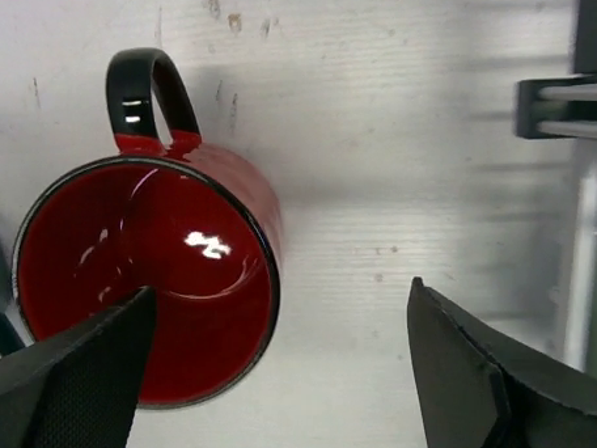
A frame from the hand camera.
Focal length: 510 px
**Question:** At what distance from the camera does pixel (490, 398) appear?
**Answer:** 8.6 cm.

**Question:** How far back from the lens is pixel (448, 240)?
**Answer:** 24.6 cm.

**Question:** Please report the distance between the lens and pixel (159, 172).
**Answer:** 23.9 cm.

